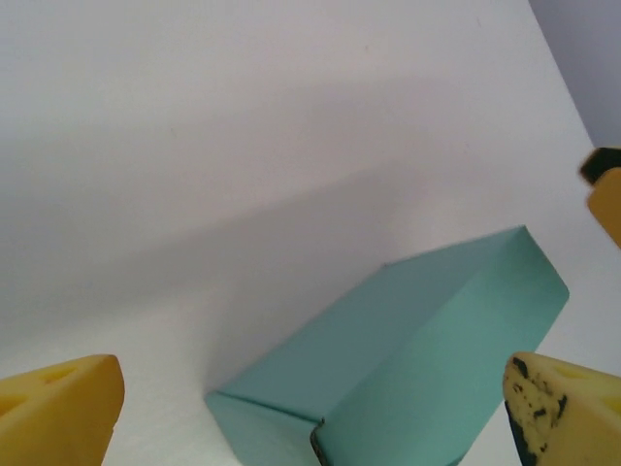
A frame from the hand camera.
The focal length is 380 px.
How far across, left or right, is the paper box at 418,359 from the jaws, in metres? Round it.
From here, 0.04 metres to the right.
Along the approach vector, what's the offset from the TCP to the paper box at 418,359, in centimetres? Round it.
About 3 centimetres, forward only.
